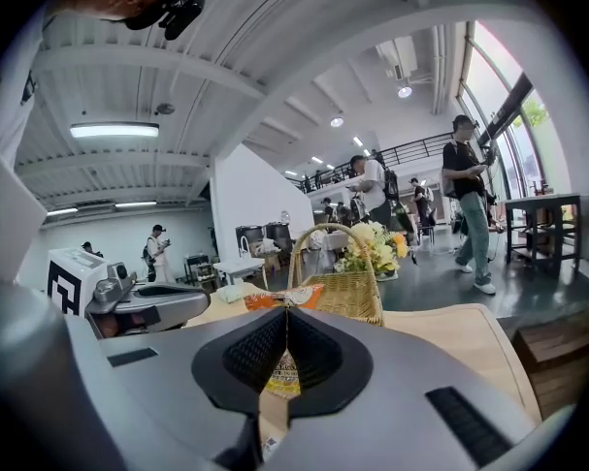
The spot at pixel [184, 209] or the spot at pixel [217, 145], which one's closer?
the spot at pixel [217, 145]
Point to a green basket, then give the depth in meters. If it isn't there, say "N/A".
N/A
